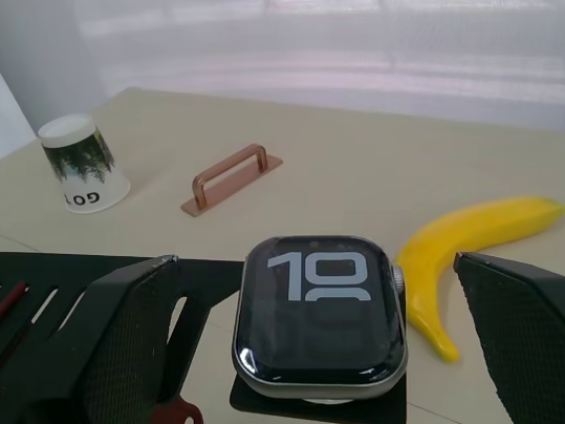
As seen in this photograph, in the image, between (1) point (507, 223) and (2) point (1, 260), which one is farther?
(1) point (507, 223)

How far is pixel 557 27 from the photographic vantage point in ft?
1.805

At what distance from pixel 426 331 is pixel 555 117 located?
19.54 inches

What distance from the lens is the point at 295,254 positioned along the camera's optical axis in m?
0.103

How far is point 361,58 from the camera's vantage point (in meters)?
0.694

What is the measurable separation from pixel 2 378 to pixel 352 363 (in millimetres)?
84

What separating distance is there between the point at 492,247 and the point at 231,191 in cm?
26.7

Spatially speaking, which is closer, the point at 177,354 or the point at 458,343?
the point at 177,354

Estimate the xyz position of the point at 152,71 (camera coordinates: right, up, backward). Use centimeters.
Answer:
(-29.1, 31.3, -93.3)

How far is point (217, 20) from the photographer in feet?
2.564

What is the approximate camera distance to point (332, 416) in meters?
0.085

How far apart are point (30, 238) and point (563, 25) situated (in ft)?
2.294

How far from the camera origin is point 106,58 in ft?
3.220

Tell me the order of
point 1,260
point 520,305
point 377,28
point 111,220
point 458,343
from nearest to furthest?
point 520,305 → point 1,260 → point 458,343 → point 111,220 → point 377,28

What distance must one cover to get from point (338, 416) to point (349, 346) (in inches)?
0.62

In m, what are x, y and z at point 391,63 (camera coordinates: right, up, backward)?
(0.175, 0.237, -0.674)

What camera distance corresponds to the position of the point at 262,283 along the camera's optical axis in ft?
0.318

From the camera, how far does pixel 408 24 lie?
632 millimetres

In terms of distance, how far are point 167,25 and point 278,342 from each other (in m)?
0.889

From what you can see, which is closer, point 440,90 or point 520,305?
point 520,305

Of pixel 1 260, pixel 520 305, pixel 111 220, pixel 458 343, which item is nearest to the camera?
pixel 520 305

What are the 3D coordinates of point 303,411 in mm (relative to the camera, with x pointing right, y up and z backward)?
(4, -42, -85)

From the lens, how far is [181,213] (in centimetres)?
45.0
